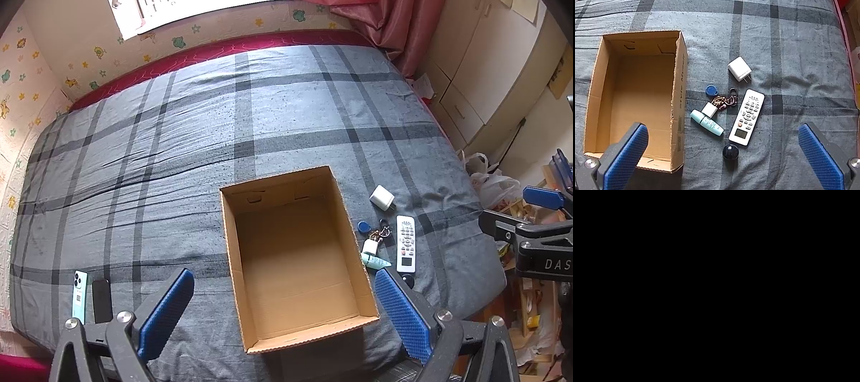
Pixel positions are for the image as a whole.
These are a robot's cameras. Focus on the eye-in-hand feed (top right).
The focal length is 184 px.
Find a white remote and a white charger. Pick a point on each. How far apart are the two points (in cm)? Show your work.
White remote: pixel (746, 115), depth ≈ 43.2 cm
White charger: pixel (739, 70), depth ≈ 46.4 cm
Offset in the image plane ≈ 11.0 cm
Depth offset = 46.4 - 43.2 = 3.2 cm
Total distance = sqrt(offset in the image plane^2 + depth offset^2) = sqrt(11.0^2 + 3.2^2) = 11.5 cm
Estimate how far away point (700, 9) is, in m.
0.55
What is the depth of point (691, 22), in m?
0.53
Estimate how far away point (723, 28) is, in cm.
52.5
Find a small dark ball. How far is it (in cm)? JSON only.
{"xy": [730, 151], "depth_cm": 38.1}
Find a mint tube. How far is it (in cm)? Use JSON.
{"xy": [706, 122], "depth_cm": 41.8}
